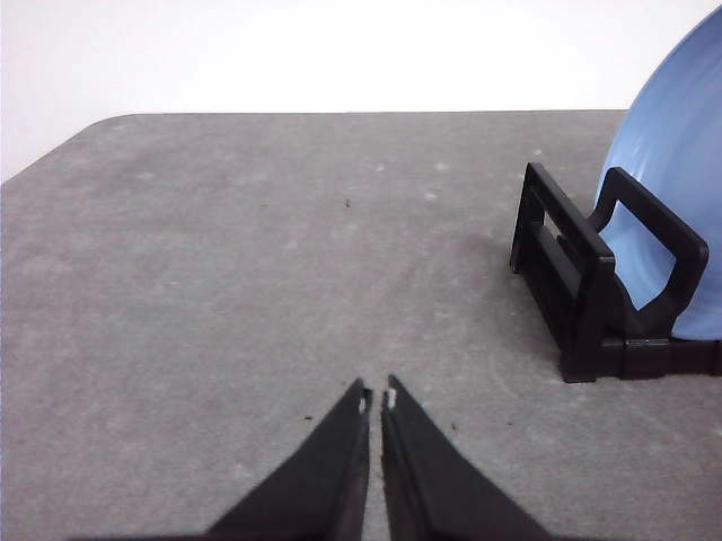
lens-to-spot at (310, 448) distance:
9 centimetres
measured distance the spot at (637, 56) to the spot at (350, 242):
50 centimetres
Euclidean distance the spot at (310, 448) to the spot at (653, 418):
23 centimetres
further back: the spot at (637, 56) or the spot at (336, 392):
The spot at (637, 56)
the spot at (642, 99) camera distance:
36 centimetres
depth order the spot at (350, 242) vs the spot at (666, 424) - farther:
The spot at (350, 242)
